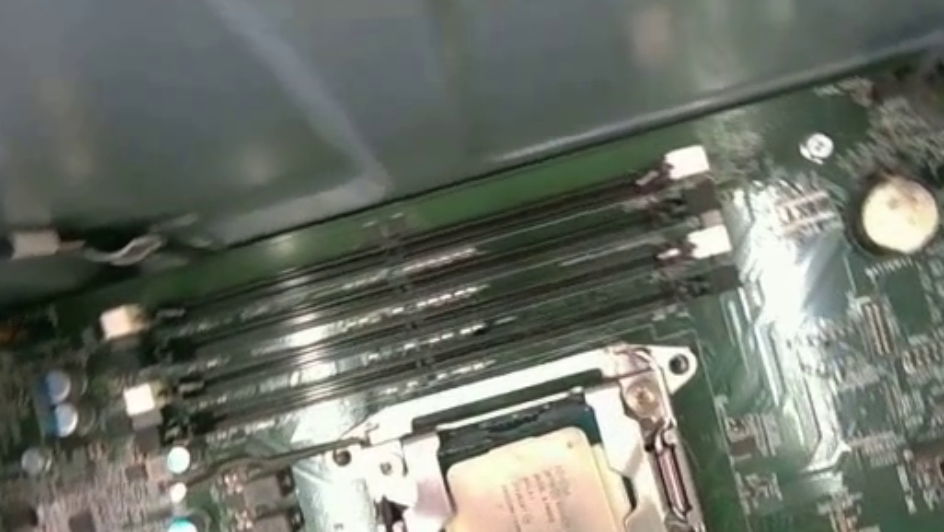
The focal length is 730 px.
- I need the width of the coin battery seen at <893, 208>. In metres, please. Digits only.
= 0.023
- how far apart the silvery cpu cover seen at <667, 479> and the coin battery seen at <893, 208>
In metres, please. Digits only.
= 0.093
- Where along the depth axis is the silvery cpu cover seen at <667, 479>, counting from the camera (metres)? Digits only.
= 0.191
